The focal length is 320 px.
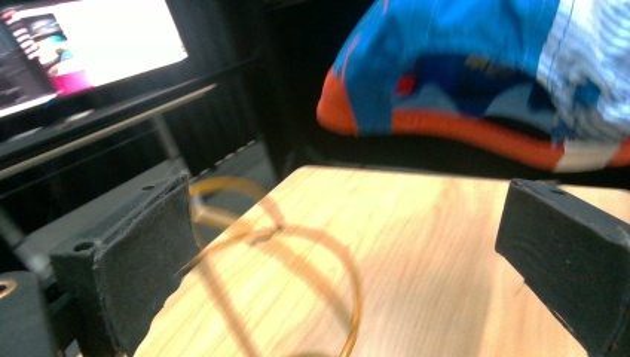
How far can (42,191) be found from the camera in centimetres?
146.6

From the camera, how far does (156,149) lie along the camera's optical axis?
183.7cm

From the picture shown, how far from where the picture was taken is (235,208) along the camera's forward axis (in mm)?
1922

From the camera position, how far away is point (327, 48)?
1.394 m

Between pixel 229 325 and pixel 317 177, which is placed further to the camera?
pixel 317 177

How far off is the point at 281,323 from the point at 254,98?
1343mm

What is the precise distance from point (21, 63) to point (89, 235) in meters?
1.699

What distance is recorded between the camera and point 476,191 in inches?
21.40

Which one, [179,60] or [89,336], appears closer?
[89,336]

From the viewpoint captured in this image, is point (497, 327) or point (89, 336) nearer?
point (89, 336)

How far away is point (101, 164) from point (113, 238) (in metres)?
1.896

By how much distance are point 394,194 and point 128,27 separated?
1.472m

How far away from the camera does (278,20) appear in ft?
4.661

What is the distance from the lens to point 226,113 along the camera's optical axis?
254.3 cm

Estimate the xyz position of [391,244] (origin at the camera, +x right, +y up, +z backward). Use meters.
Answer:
(0.113, -0.097, -0.476)

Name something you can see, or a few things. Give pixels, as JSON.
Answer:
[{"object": "cap", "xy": [477, 76]}]

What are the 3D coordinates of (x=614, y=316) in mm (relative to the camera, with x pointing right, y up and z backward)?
(57, -26, -61)

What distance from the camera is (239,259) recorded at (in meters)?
0.531
